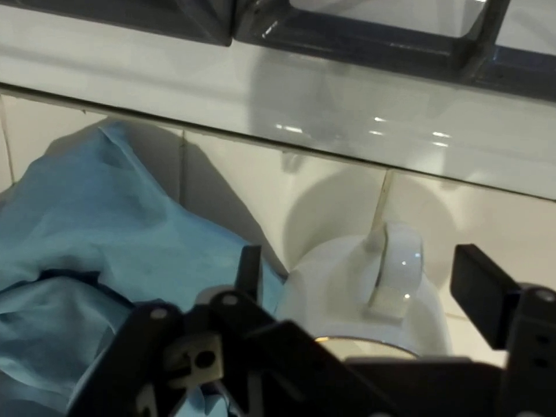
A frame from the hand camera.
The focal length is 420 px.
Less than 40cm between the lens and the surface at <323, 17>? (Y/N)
Y

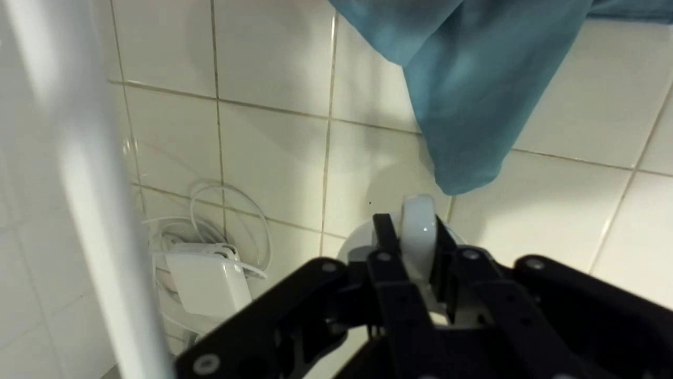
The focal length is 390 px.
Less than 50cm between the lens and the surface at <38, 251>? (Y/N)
Y

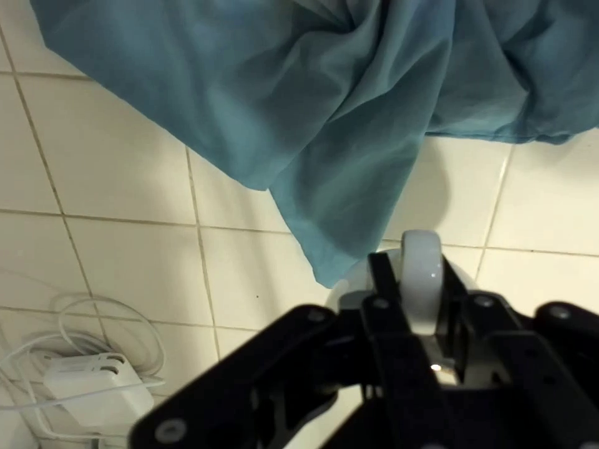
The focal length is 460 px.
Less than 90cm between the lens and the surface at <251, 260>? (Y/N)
Y

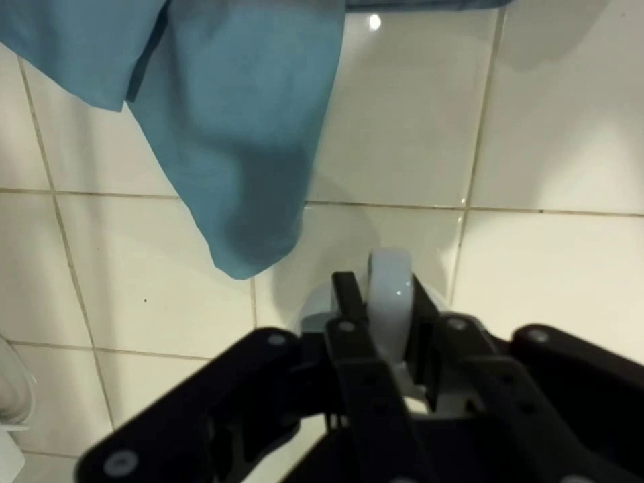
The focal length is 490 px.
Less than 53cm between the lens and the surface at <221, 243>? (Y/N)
Y

